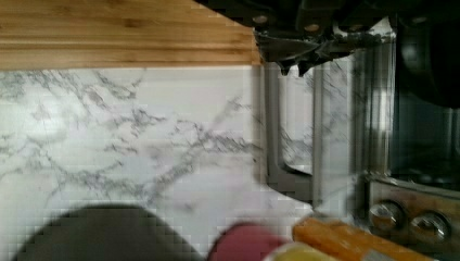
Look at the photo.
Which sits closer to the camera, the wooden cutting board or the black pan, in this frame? the wooden cutting board
